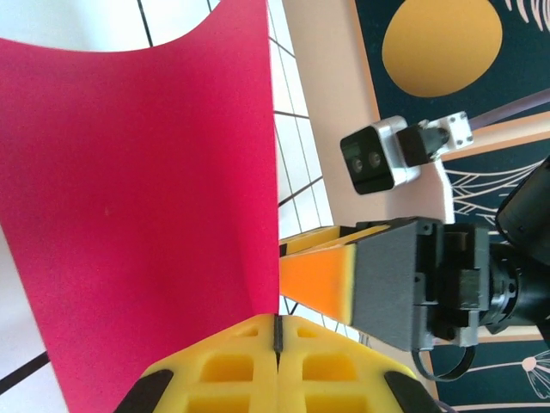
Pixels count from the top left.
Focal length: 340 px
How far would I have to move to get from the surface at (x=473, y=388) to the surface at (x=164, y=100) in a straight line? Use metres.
I get 0.757 metres.
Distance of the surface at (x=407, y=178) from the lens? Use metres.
Close to 0.199 metres.
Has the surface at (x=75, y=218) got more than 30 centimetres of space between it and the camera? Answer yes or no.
no
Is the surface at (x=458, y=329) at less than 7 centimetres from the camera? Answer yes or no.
no
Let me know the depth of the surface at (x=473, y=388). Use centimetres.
That's 64.4 centimetres.
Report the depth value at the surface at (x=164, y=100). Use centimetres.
It's roughly 17.6 centimetres from the lens.
